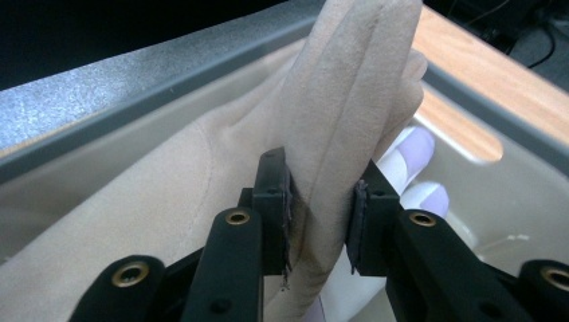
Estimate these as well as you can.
how far is it the pale lilac glove at (411, 157) to the point at (283, 209)
[inches] Digits only.
Answer:
4.3
how far is it the point at (463, 93) to the point at (161, 15)
[inches] Digits only.
Answer:
47.1
how far is it the point at (407, 203) to the point at (458, 175)
[inches] Digits only.
Answer:
2.4
how far is it the point at (128, 26) to the point at (546, 48)
[inches] Digits only.
Answer:
68.8
distance camera the pale lilac glove at (411, 157)
[inches] Digits only.
Answer:
6.3
So how far away from us is the point at (128, 26) in this picture, in inches? Digits only.
Answer:
41.2
I'd like the distance from the camera to the point at (458, 175). [inches] Digits only.
Answer:
7.2
